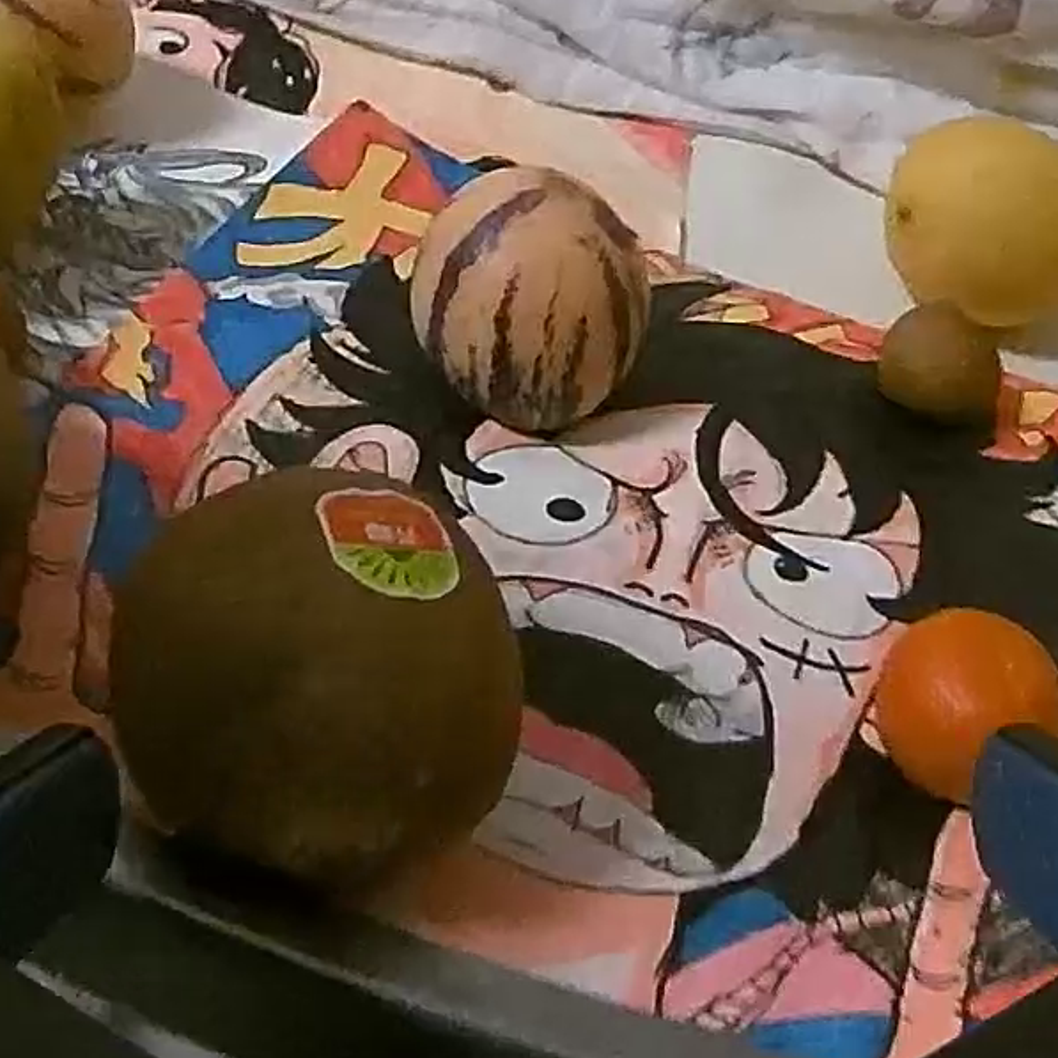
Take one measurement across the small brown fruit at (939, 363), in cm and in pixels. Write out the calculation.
True size ≈ 3.0 cm
Edges: (882, 336), (998, 391)
Size in pixels = √((998 − 882)² + (391 − 336)²) = 128 px
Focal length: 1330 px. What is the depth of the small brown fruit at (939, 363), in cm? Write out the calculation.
Depth = focal length × true size / size in pixels = 1330 × 3.0 / 128 = 31.2 cm
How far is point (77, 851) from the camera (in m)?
0.114
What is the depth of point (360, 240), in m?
0.312
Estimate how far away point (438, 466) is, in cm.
26.1
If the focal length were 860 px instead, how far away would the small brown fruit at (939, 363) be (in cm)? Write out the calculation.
Depth = focal length × true size / size in pixels = 860 × 3.0 / 128 = 20.2 cm
